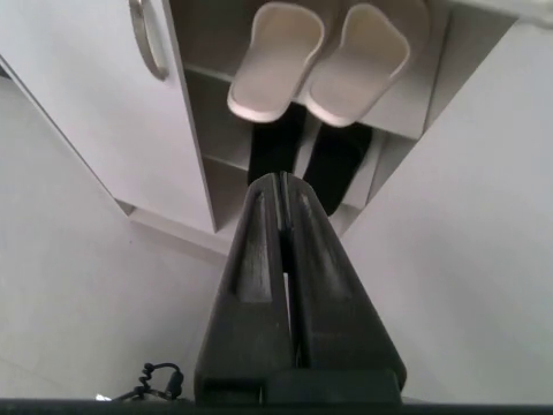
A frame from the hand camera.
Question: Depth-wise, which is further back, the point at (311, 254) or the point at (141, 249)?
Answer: point at (141, 249)

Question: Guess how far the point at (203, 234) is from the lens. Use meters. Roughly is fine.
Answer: 1.03

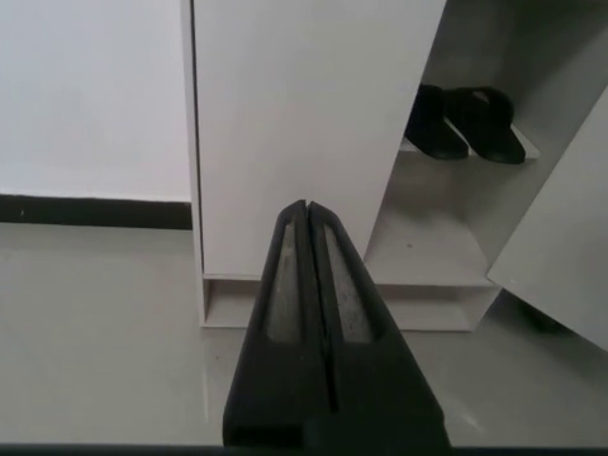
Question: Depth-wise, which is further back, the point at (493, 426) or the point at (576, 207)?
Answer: point at (493, 426)

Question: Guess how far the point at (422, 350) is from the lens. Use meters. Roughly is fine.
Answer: 0.86

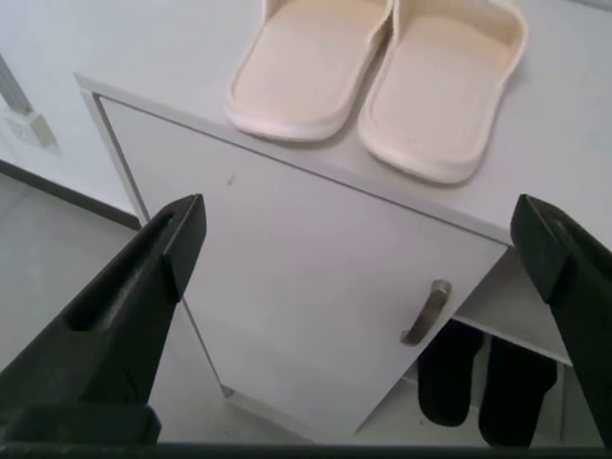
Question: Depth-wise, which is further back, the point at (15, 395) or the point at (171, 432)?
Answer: point at (171, 432)

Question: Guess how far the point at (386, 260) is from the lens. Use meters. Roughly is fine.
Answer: 0.30

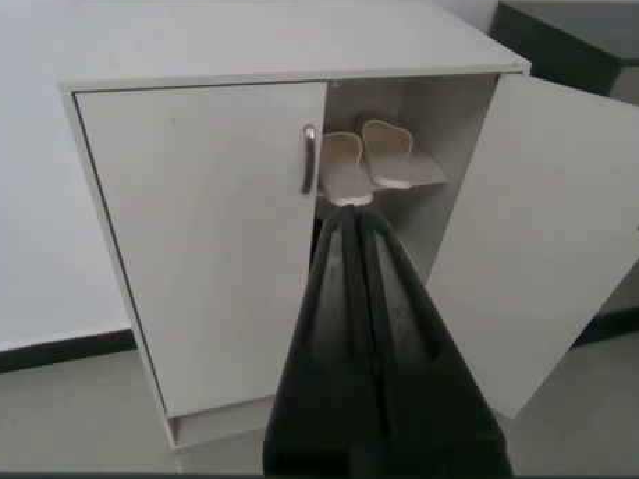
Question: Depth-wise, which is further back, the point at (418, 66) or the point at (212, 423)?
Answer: point at (212, 423)

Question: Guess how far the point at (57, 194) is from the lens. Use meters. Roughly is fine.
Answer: 0.85

